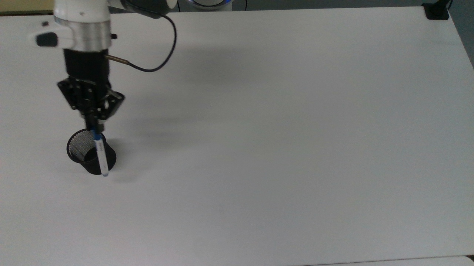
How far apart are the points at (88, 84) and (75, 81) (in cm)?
3.0
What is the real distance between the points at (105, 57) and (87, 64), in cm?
3.7
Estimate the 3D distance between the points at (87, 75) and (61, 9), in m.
0.112
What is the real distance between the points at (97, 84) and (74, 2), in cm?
14.5
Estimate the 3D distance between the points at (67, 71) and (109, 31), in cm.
10.2
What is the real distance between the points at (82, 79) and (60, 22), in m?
0.097
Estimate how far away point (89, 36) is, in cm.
53.6
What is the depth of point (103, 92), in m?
0.606
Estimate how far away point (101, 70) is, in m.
0.586
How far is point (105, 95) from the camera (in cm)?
62.5
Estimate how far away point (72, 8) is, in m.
0.511
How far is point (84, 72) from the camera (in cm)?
56.9
